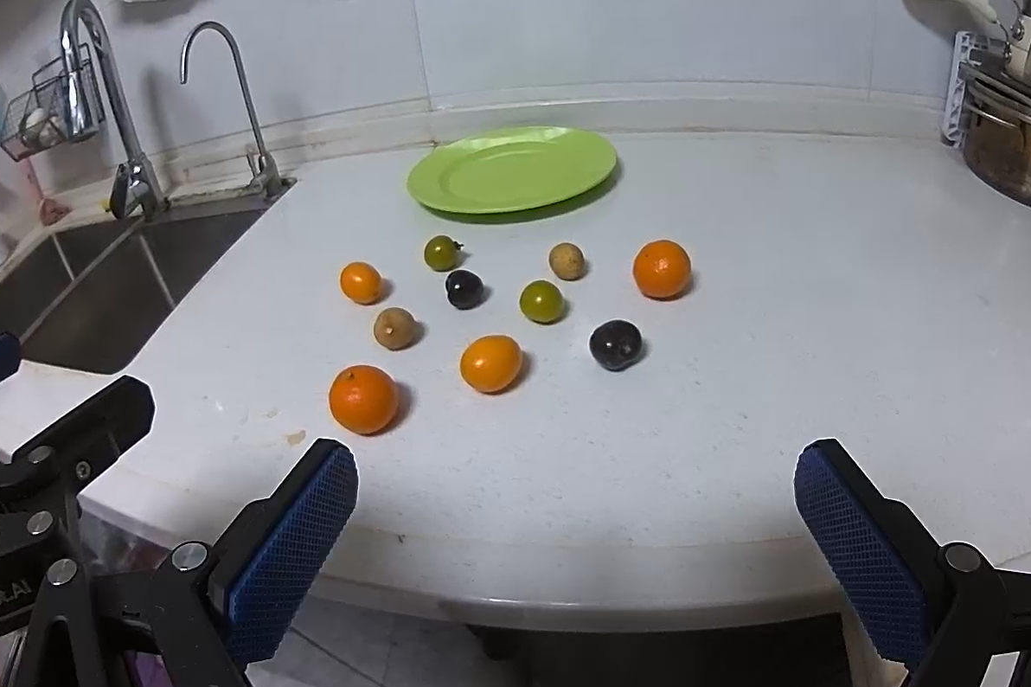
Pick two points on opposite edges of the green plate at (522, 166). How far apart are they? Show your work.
Real span ≈ 22.0 cm
Edge pixels: (408, 187), (615, 153)
Span in the image = √((615 − 408)² + (187 − 153)²) = 210 px
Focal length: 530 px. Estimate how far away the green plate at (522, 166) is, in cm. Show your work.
Distance = focal length × real span / span in the image = 530 × 22.0 / 210 = 55.5 cm
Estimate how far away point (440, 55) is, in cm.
62.4
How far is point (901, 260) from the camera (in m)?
0.391
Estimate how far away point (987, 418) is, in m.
0.248
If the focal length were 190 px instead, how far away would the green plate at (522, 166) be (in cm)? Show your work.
Distance = focal length × real span / span in the image = 190 × 22.0 / 210 = 19.9 cm
